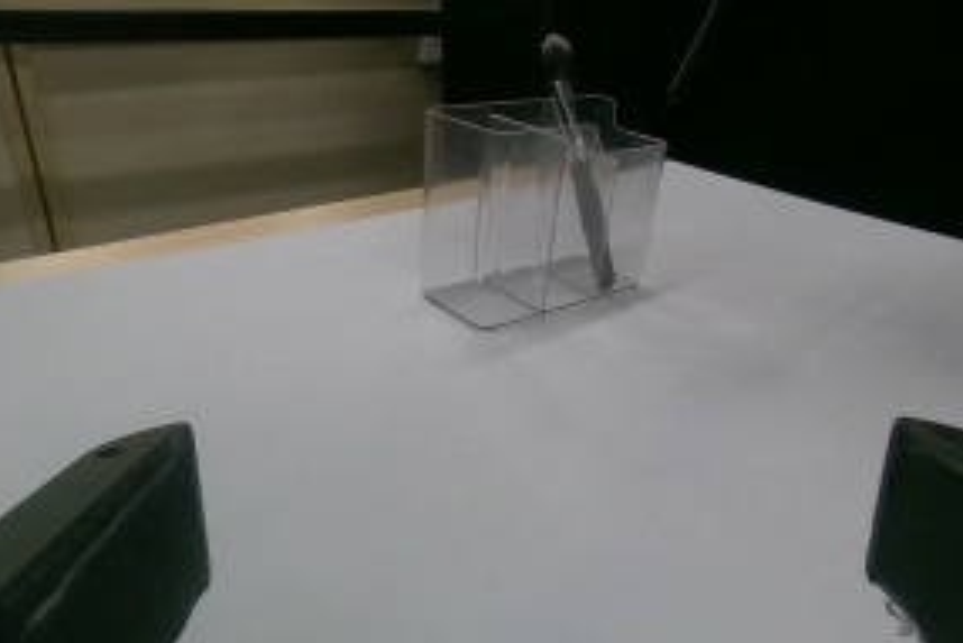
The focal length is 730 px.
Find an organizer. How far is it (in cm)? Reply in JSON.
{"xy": [543, 210], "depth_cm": 36.2}
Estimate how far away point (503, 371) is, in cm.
34.4
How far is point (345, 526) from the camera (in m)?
0.248
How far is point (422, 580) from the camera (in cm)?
22.9
